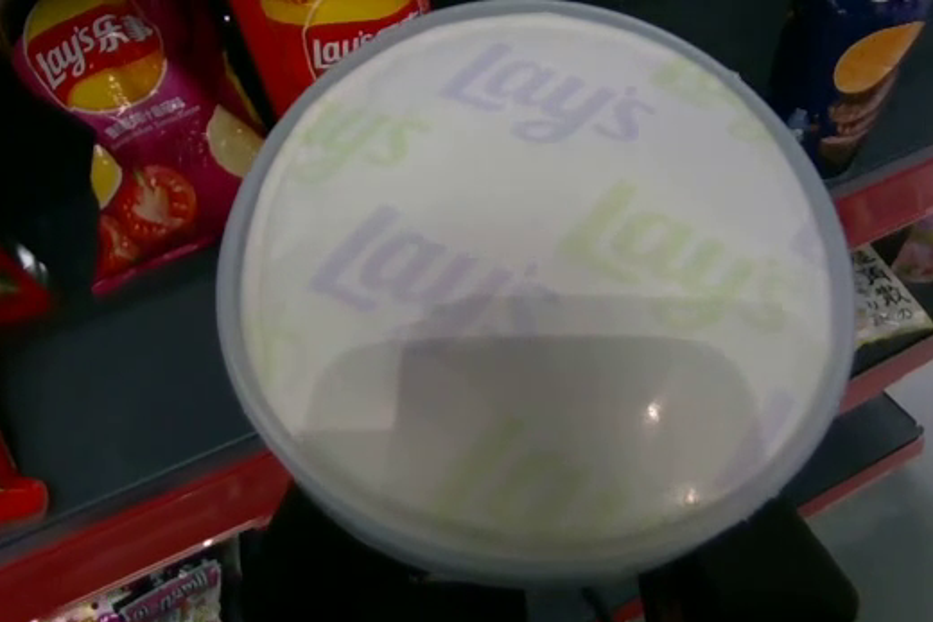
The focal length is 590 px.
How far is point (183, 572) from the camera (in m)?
0.640
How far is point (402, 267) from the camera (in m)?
0.069
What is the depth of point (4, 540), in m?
0.278
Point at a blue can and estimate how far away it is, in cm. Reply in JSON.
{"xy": [847, 36], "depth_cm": 31.7}
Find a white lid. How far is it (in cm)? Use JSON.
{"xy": [535, 294], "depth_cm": 6.8}
